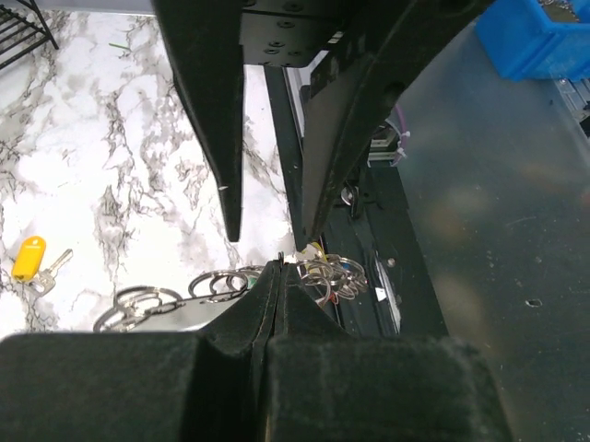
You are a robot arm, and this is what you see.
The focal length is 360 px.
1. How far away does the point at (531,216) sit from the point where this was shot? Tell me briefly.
Roughly 52.0cm.
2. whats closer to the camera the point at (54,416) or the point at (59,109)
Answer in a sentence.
Pretty sure it's the point at (54,416).
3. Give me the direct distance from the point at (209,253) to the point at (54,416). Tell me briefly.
Just about 38.5cm.
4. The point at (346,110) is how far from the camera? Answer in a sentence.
It's about 12.0cm away.
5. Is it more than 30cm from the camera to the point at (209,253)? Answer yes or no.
yes
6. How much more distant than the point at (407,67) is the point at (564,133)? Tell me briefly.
Roughly 50.5cm farther from the camera.
